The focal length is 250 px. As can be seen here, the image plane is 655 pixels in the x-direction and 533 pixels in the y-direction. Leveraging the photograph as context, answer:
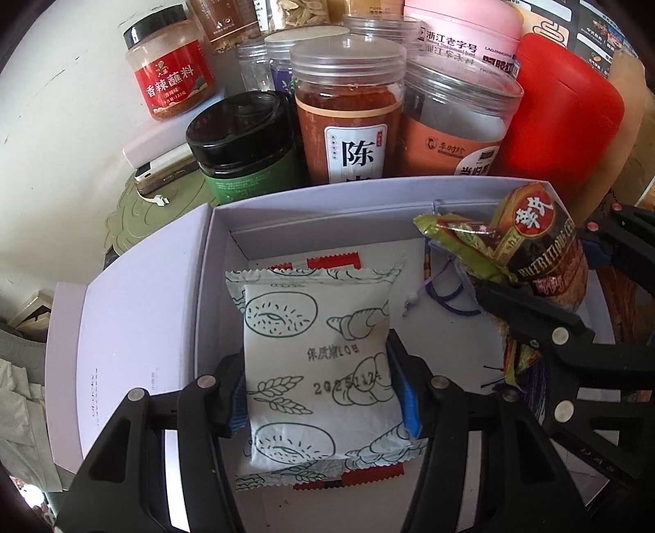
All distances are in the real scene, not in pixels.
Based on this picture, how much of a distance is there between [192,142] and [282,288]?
0.111 metres

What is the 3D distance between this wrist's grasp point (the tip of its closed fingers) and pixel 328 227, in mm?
58

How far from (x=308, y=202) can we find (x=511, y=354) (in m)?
0.127

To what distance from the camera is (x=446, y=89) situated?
96 mm

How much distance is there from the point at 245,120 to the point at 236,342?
0.424 feet

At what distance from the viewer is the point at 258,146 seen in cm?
13.1

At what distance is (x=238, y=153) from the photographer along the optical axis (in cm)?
13.0

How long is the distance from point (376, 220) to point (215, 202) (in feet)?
0.456

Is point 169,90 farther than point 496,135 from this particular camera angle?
Yes

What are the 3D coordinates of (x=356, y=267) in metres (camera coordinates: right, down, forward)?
(0.021, 0.003, 0.158)

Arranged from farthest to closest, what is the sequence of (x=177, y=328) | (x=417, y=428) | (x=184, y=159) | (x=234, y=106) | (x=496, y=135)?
(x=184, y=159) > (x=234, y=106) > (x=496, y=135) > (x=177, y=328) > (x=417, y=428)

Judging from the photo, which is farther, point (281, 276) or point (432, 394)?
point (281, 276)

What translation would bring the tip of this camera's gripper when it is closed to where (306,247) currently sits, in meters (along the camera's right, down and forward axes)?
(-0.011, -0.045, 0.030)

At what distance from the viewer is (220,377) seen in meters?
0.077

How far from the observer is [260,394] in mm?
76

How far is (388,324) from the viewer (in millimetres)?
97

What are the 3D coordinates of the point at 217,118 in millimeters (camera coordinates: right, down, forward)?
(-71, -96, 136)

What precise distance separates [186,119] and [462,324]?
277 mm

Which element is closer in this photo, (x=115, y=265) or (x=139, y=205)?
(x=115, y=265)

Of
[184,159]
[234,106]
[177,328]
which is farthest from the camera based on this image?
[184,159]

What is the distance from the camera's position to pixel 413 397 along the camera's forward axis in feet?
0.227

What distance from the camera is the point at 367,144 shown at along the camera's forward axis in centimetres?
12.0

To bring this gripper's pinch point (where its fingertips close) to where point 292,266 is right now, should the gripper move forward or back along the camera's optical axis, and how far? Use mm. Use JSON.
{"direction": "forward", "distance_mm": 31}

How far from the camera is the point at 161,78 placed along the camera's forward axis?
13.4cm

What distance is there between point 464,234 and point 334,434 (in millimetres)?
91

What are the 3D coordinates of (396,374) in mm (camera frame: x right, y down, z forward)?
(26, 40, 82)

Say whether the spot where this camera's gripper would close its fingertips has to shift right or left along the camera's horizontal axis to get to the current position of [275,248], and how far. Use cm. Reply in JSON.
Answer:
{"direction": "left", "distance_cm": 3.1}
